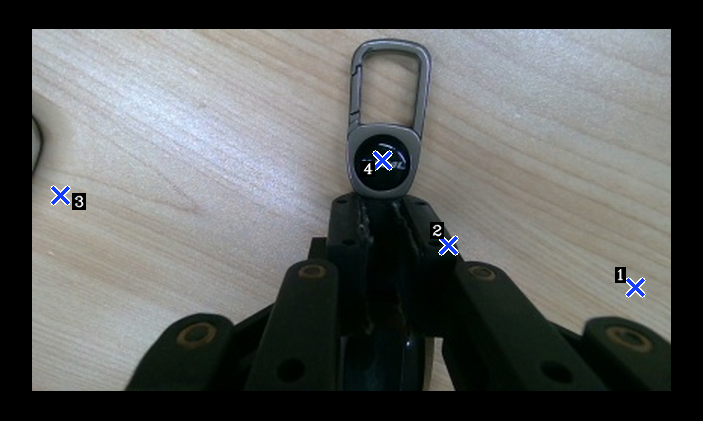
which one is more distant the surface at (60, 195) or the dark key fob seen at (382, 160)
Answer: The surface at (60, 195)
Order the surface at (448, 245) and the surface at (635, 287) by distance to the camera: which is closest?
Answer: The surface at (448, 245)
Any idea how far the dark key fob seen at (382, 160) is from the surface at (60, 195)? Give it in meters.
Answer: 0.107 metres
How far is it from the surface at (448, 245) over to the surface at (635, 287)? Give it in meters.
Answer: 0.092 metres
